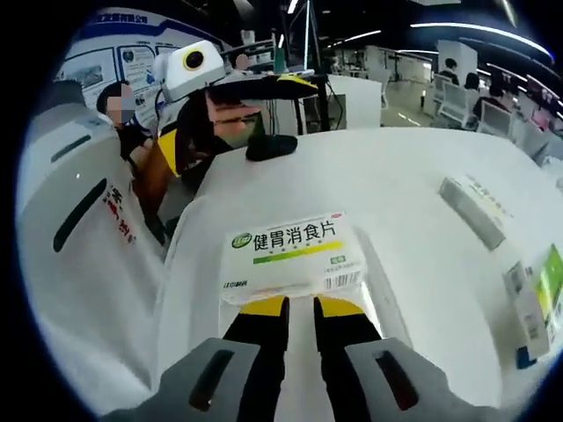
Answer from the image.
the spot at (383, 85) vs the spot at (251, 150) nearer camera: the spot at (251, 150)
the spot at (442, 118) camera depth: 72.1 inches
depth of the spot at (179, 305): 5.9 inches
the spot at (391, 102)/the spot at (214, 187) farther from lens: the spot at (391, 102)
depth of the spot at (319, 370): 4.0 inches
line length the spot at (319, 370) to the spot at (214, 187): 11.8 inches
